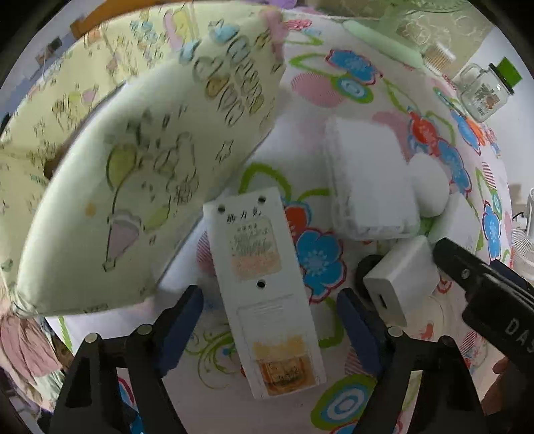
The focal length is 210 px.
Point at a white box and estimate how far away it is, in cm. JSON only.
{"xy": [251, 243], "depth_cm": 10.8}
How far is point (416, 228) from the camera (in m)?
0.11
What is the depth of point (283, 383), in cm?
9.3
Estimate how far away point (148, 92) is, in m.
0.04
